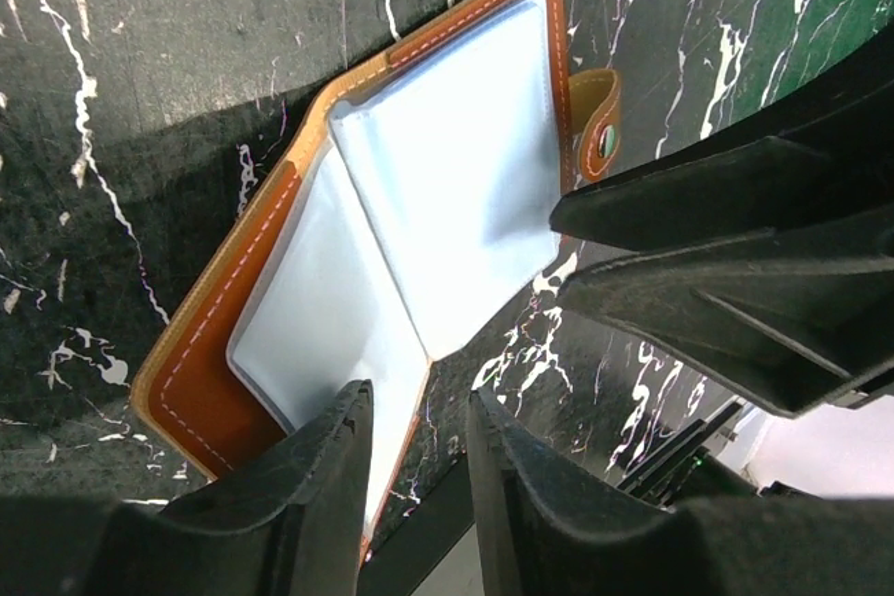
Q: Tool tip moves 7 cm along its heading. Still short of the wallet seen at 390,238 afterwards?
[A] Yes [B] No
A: [B]
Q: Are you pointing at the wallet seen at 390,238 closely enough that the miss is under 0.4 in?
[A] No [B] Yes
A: [A]
